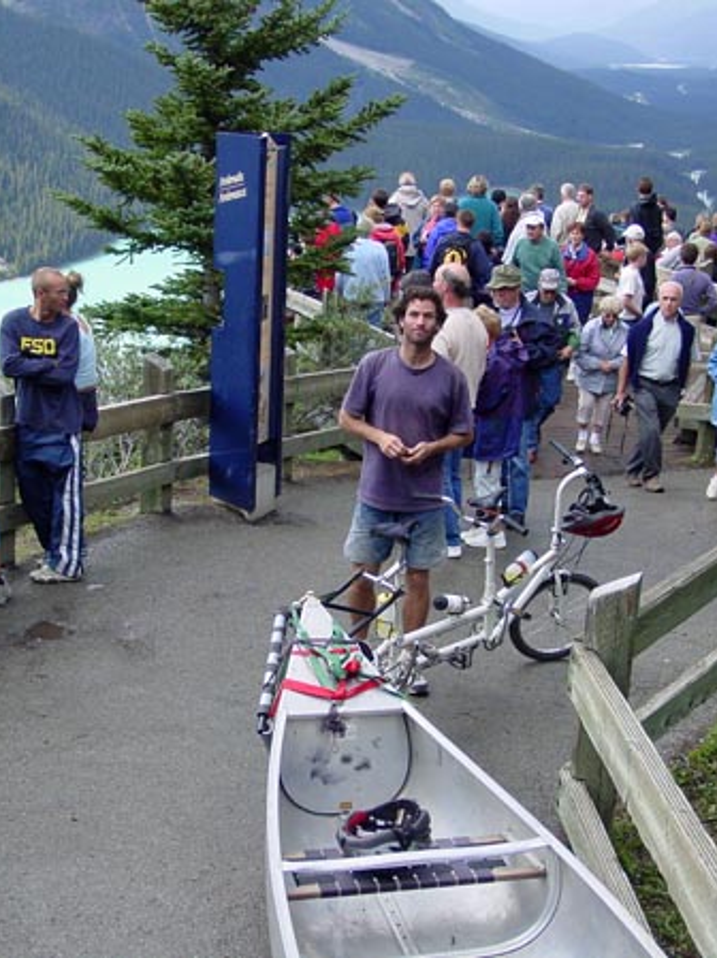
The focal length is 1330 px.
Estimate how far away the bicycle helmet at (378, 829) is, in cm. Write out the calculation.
Opposite edges: (338, 831), (430, 823)
Real size ≈ 33.8 cm
Size in the image = √((430 − 338)² + (831 − 823)²) = 92 px
Distance from the camera = focal length × real size / size in the image = 1330 × 33.8 / 92 = 488.6 cm
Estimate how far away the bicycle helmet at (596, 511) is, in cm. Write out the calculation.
Opposite edges: (562, 517), (624, 517)
Real size ≈ 32.8 cm
Size in the image = 624 − 562 = 62 px
Distance from the camera = focal length × real size / size in the image = 1330 × 32.8 / 62 = 703.6 cm
